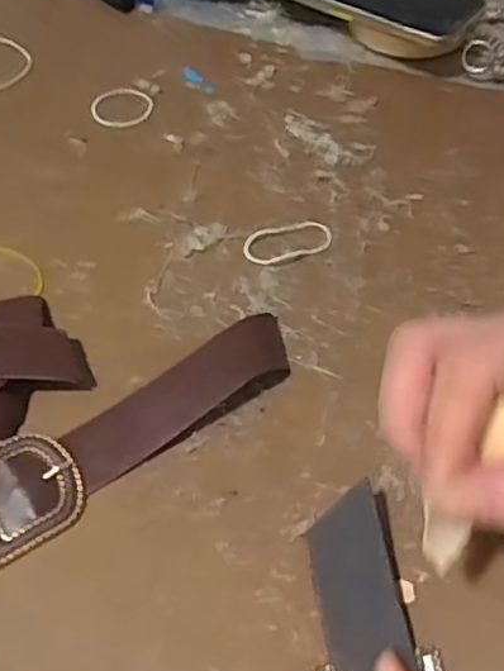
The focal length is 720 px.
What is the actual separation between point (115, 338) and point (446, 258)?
18.3 centimetres

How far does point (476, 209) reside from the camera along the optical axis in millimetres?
415

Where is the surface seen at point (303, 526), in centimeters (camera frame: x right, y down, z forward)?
(2.1, 7.8, 29.6)

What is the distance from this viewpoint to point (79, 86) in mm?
471

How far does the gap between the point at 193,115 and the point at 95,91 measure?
6.8 centimetres

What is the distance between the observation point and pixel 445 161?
437 mm

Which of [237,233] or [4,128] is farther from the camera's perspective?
[4,128]

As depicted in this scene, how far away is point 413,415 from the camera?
0.770 ft

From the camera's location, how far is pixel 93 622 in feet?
0.896

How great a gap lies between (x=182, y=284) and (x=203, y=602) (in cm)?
16.0

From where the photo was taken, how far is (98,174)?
424mm

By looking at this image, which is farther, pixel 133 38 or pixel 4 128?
pixel 133 38

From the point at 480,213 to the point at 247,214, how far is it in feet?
0.452

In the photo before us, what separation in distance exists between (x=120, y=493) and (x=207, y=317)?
10.0cm

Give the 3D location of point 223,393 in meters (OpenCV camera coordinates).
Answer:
(-0.013, 0.026, 0.332)

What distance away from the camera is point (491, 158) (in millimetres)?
441

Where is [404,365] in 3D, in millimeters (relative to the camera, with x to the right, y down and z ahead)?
(51, 10, 238)

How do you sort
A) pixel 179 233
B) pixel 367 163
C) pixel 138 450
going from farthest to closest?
pixel 367 163 → pixel 179 233 → pixel 138 450

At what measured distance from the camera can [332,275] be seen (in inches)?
15.07

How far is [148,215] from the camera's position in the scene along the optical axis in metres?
0.403

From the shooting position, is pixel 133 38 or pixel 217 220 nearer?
pixel 217 220

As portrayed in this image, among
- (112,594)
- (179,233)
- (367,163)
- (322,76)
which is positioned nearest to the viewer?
(112,594)

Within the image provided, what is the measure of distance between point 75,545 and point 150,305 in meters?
0.124
